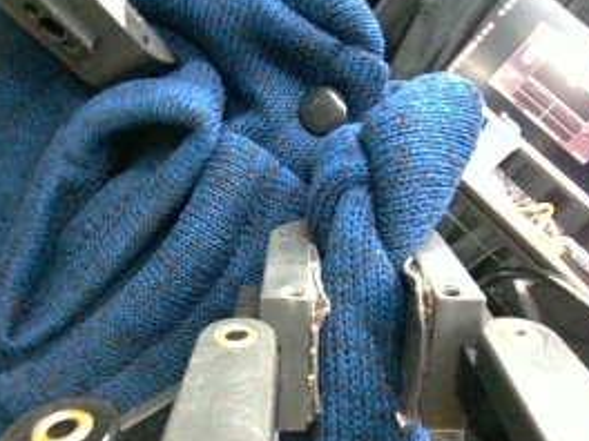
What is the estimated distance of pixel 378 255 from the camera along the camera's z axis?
0.079m

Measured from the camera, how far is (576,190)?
142.7cm

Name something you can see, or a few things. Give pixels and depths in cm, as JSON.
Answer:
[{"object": "small dark button", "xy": [322, 108], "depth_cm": 13.2}]

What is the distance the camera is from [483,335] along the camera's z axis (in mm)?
66

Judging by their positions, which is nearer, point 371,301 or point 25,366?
point 371,301

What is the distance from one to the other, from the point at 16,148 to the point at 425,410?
13.0 centimetres

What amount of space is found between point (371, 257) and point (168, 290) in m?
0.041

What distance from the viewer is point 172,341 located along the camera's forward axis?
0.098 meters

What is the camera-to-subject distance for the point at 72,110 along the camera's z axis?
14.0cm

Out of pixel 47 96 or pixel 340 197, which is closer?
pixel 340 197

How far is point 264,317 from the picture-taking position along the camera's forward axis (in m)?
0.069

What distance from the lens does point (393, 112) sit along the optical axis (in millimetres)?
84

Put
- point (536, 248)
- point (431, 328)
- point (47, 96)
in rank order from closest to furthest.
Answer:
point (431, 328) < point (47, 96) < point (536, 248)

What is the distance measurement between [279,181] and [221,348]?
45 mm

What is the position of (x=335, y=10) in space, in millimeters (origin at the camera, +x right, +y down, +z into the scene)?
(11, -55, 128)

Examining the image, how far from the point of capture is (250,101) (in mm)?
128

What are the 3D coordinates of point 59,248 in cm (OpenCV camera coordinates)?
(-4.9, 0.6, 10.3)

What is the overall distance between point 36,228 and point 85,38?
49mm
